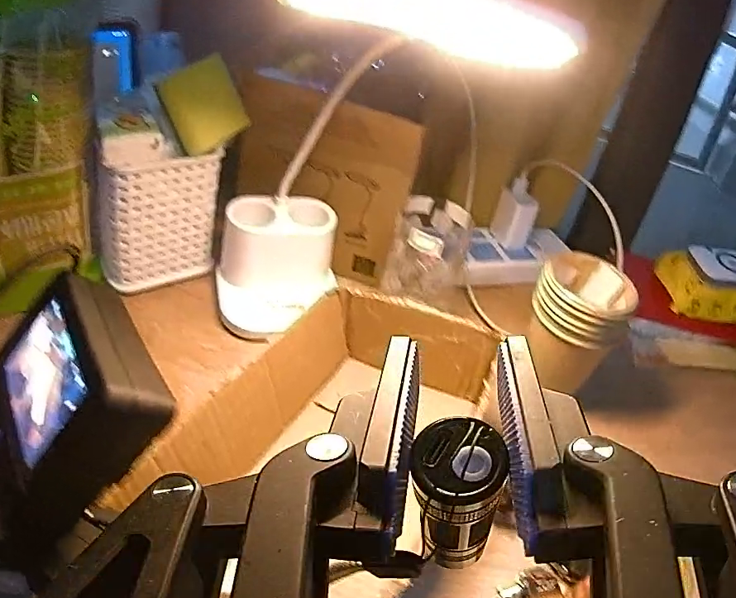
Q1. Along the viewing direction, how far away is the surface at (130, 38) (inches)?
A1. About 16.6 inches.

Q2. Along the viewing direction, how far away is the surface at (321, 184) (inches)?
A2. About 16.8 inches.

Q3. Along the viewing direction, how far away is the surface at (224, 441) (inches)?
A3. About 10.9 inches.

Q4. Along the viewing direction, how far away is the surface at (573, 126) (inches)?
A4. About 18.0 inches.

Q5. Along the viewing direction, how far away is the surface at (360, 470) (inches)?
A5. About 3.3 inches.

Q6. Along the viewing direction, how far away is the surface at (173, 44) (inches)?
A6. About 13.8 inches.

